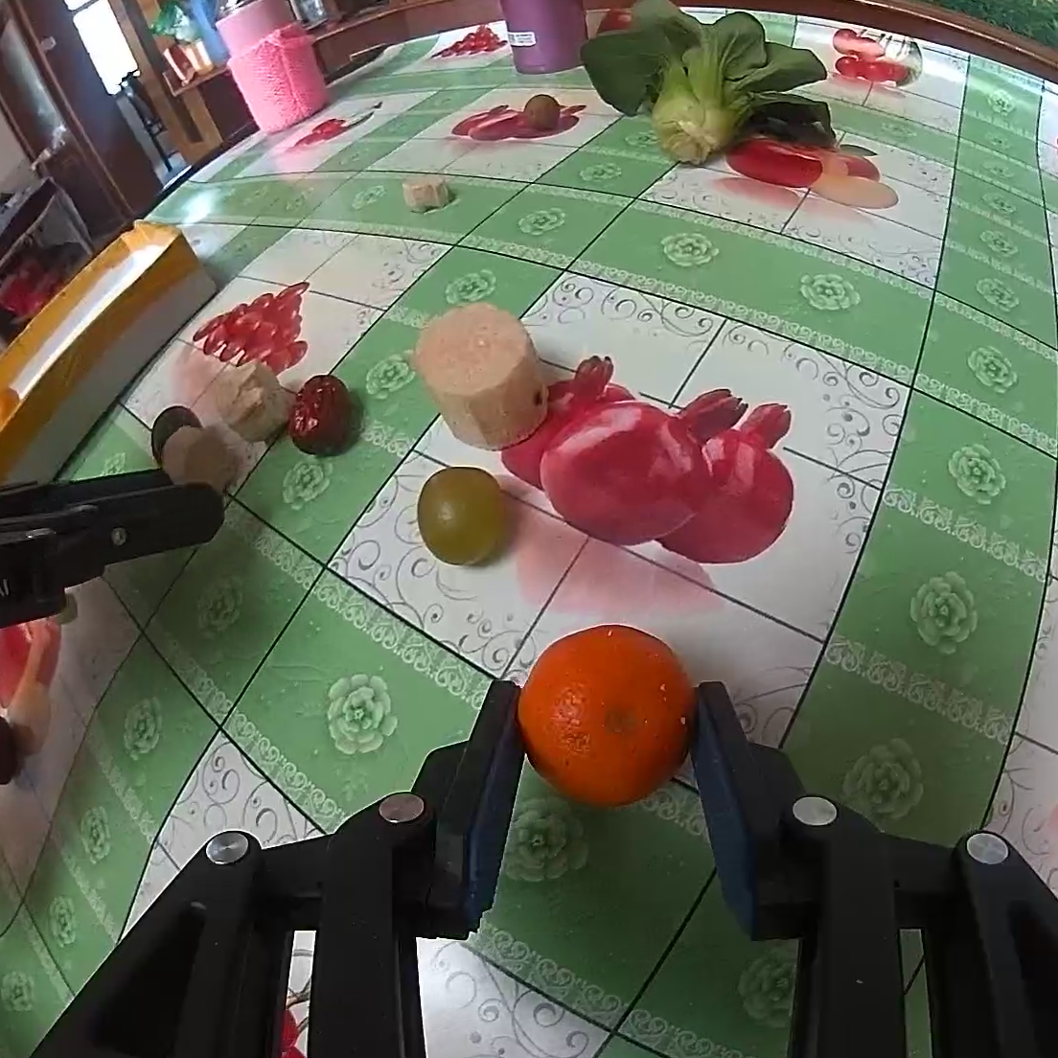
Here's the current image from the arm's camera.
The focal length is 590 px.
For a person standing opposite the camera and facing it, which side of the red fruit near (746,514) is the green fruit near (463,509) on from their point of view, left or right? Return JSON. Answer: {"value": "right"}
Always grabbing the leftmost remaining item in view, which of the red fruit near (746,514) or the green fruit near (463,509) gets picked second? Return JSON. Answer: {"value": "the red fruit"}
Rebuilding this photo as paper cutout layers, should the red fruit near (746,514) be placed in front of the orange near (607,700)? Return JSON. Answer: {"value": "no"}
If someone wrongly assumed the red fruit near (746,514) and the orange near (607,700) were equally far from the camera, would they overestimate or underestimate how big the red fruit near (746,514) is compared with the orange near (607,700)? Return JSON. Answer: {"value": "underestimate"}
